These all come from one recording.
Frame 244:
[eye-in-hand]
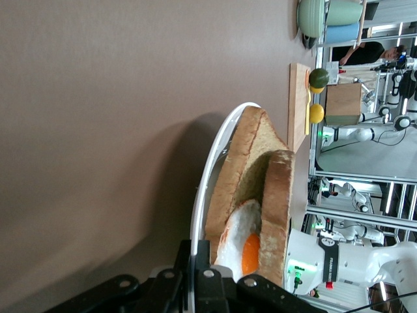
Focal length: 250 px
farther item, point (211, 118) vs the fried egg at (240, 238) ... Point (211, 118)
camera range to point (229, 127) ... 19.4 centimetres
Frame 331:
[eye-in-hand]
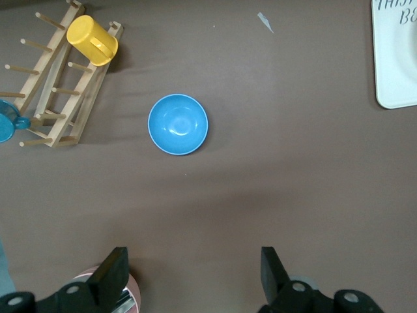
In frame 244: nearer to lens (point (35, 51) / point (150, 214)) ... Point (35, 51)
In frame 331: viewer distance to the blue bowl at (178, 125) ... 59.8 centimetres
